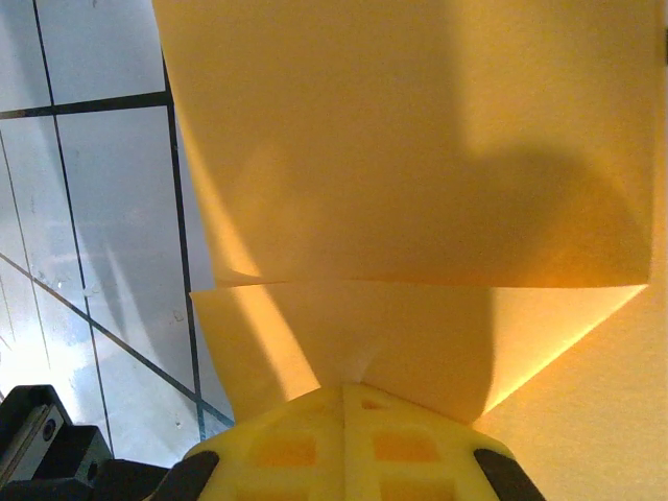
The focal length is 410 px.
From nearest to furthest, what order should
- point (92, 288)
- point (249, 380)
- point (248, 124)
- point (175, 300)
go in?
point (248, 124), point (249, 380), point (175, 300), point (92, 288)

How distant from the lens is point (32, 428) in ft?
0.39

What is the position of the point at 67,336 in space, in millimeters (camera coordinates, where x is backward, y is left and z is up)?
(-241, 157, -48)

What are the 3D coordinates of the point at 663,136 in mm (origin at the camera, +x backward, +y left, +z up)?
(-49, -39, 14)

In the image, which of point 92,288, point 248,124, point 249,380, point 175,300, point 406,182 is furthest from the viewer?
point 92,288

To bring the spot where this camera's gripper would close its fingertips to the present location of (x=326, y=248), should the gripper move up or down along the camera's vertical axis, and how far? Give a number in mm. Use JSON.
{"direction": "up", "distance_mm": 36}

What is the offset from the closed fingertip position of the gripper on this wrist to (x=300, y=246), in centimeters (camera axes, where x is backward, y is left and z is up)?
(-0.1, 1.0, 3.6)

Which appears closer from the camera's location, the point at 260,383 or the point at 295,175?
the point at 295,175

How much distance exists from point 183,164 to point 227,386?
0.07 m

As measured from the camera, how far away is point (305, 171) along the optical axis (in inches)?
3.45

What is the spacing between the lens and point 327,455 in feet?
0.20

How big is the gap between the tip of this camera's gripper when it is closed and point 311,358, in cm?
1.3

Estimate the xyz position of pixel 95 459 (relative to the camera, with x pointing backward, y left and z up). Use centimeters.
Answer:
(-13.6, 7.9, -6.8)

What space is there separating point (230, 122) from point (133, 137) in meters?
0.06

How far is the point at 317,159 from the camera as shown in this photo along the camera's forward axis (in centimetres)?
8.5

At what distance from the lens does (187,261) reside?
5.09 inches

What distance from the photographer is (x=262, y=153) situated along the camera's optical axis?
9.5cm

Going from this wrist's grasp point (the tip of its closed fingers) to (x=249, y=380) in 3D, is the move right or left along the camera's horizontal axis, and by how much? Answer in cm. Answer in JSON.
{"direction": "left", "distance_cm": 2.6}

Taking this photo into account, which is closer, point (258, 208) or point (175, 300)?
point (258, 208)

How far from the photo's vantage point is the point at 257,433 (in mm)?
70

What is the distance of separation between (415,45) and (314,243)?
0.04 metres

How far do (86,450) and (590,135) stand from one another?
0.519ft

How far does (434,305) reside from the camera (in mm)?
74

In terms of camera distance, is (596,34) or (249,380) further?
(249,380)

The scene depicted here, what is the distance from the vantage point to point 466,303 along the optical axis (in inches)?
2.74

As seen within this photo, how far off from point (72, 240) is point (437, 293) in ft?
0.63

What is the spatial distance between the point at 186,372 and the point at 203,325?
0.03 meters
